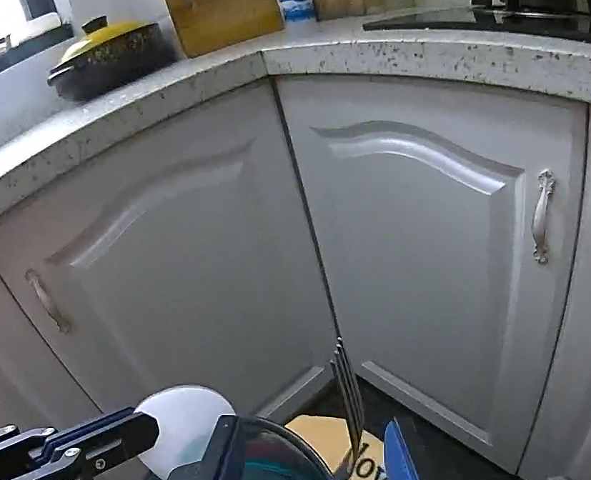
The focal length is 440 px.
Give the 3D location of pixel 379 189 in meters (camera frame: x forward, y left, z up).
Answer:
(0.598, -0.113, 0.071)

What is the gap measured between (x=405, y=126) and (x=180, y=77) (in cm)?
30.3

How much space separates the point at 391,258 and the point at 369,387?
433 millimetres

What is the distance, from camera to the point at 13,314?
1.590 feet

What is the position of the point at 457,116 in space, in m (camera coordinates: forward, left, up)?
(0.434, -0.167, 0.136)

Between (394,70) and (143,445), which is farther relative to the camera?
(394,70)

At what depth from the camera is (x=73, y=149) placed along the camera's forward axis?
1.546 ft

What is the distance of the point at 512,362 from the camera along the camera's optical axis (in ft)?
1.771

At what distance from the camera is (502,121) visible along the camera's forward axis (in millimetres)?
394

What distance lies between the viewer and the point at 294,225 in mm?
759

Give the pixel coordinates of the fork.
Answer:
[348,404]

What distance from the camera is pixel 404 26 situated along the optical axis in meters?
0.488

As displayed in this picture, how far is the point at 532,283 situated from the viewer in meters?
0.458

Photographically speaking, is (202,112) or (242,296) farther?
(242,296)

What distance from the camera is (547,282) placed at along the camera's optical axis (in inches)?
17.24

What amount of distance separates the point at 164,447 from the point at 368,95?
453 mm

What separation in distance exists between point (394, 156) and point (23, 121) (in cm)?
84.2

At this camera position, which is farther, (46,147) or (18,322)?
(18,322)
